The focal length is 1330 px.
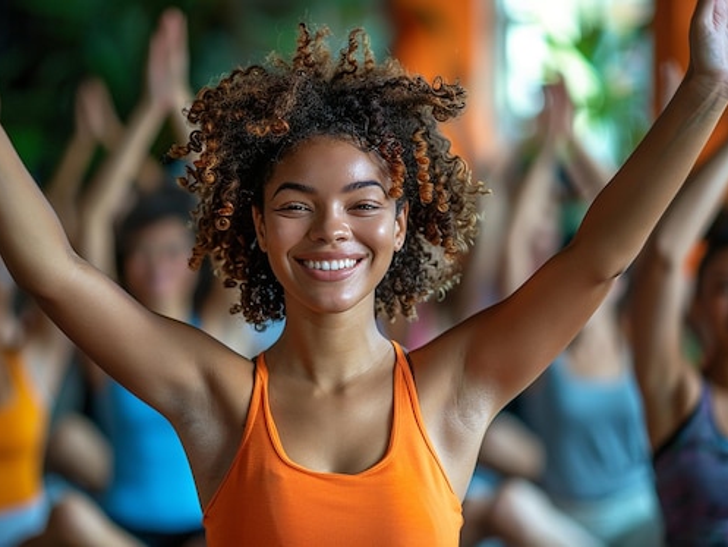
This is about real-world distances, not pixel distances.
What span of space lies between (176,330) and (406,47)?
6.04 metres

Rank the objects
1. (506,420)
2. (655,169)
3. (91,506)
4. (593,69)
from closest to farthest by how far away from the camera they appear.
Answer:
1. (655,169)
2. (91,506)
3. (506,420)
4. (593,69)

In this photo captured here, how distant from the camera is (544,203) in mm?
3739

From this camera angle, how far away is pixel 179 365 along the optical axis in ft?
5.61

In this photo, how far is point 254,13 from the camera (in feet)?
25.9

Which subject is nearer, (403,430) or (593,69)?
(403,430)

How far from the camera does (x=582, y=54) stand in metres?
6.26

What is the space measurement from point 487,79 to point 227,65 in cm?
170

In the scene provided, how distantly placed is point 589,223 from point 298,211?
367 millimetres

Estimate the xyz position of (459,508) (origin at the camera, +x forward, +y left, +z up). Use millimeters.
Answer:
(1709, -122, -301)

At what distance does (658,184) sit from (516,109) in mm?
6862

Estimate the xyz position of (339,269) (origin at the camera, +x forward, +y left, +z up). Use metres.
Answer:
(1.67, 0.03, 0.01)

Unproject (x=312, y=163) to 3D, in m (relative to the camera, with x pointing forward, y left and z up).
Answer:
(1.70, 0.07, 0.14)

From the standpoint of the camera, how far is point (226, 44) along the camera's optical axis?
7476mm

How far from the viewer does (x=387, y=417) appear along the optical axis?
5.58 feet

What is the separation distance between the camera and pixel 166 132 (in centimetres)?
592

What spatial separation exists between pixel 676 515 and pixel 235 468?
49.5 inches

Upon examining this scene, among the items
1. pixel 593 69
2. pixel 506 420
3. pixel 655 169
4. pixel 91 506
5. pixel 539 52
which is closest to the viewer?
pixel 655 169

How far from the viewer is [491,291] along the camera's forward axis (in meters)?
3.84

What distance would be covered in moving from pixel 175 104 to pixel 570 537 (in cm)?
146

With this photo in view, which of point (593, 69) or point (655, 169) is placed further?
point (593, 69)

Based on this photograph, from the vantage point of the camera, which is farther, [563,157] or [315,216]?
[563,157]

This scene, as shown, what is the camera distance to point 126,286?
3427 millimetres
